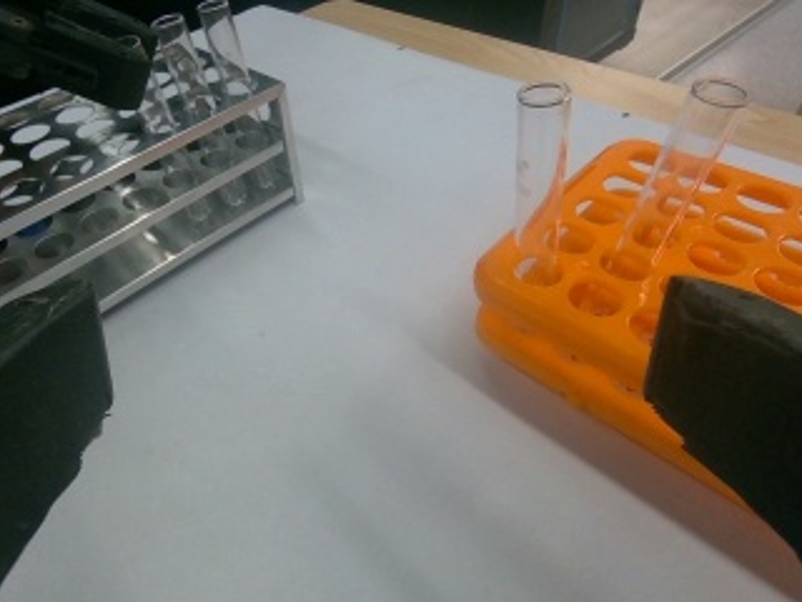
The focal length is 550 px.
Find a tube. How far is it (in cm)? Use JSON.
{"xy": [697, 136], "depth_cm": 15.5}
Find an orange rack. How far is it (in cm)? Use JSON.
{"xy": [770, 239], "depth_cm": 20.1}
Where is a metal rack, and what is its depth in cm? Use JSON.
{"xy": [66, 189], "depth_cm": 22.7}
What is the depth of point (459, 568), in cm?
17.9
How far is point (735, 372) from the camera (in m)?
0.069
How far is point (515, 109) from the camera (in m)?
0.379
